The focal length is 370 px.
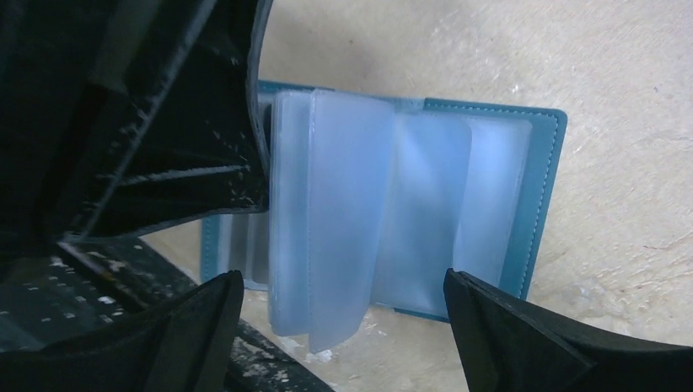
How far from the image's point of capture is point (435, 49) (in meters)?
0.175

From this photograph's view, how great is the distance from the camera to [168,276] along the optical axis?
189mm

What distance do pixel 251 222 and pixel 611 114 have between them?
0.607 ft

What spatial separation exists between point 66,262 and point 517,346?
0.690 feet

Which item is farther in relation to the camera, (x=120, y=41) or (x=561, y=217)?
(x=561, y=217)

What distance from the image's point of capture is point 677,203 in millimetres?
186

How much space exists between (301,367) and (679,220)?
0.214 meters

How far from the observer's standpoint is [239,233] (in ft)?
0.583

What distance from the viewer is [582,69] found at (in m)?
0.177

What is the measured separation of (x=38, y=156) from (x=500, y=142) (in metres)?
0.153

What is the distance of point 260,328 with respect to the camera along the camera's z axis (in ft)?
0.631

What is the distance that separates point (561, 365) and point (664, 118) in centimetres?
17.7

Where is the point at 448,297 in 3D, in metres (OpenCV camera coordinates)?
(0.041, 0.040, 0.144)

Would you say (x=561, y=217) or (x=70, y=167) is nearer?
(x=70, y=167)

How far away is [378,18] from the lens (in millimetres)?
172

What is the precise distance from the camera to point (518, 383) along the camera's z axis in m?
0.085

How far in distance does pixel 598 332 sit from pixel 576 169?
127mm

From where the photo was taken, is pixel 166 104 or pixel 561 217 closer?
pixel 166 104

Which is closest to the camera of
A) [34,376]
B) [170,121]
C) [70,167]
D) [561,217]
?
[34,376]

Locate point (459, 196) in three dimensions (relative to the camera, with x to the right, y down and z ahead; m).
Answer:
(0.051, 0.000, 0.164)

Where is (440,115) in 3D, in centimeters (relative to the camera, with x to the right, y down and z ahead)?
(4.2, -3.6, 16.4)

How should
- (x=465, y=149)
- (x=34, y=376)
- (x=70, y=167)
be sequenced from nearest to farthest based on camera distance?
(x=34, y=376) → (x=70, y=167) → (x=465, y=149)

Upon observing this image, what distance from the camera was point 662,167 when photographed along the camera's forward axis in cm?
18.4
